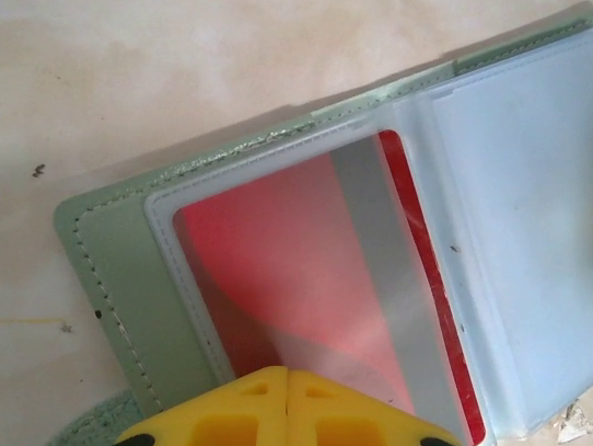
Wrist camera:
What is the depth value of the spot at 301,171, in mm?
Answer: 97 millimetres.
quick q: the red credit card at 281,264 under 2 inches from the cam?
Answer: No.
